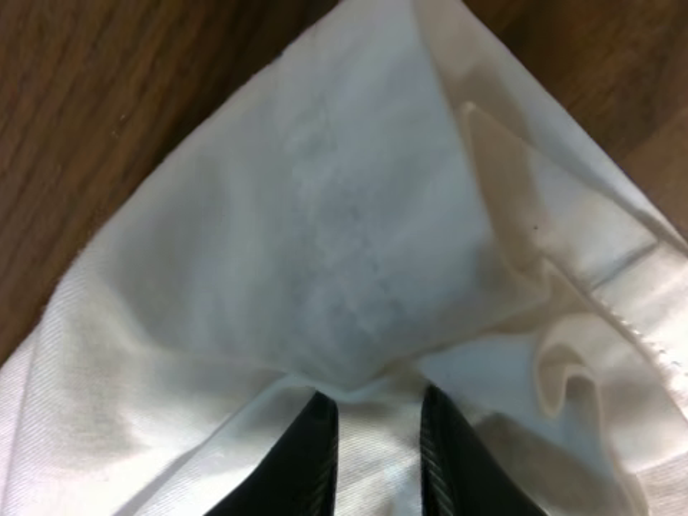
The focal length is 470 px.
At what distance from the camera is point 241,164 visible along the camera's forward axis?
0.08m

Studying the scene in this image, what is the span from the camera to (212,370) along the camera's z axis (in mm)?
98

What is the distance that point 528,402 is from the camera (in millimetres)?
81

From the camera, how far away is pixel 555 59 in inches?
2.81

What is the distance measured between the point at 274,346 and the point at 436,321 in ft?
0.10

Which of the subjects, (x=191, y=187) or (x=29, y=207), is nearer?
(x=191, y=187)

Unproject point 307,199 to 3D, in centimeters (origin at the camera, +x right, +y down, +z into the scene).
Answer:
(-0.6, -1.0, 8.1)

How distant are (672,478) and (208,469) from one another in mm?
96

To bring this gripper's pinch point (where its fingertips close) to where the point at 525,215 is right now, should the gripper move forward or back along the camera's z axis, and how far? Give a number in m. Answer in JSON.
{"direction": "back", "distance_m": 0.018}

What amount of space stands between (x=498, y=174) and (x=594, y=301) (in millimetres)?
29

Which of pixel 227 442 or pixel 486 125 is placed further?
pixel 227 442

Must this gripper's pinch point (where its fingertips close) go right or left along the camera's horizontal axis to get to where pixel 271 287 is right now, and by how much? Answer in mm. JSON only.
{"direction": "left", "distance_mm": 21}

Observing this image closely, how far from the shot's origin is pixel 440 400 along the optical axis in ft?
0.28

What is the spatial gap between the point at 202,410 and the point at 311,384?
27 millimetres

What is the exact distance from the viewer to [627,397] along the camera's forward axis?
0.08m

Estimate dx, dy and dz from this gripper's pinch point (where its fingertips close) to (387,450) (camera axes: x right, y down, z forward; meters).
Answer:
(0.002, 0.005, 0.001)

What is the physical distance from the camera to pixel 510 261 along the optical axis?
0.08 m

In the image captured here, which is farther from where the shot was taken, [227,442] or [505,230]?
[227,442]

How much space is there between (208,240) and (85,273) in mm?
30

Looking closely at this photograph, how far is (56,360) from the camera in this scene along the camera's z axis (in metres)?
0.11

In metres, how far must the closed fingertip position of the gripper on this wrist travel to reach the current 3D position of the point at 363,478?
0.01

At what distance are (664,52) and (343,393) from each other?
0.08 m

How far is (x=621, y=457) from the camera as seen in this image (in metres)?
0.08

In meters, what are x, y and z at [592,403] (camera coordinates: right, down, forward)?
(0.045, 0.026, 0.080)

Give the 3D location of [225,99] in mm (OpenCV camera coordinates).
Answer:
(-22, -30, 89)
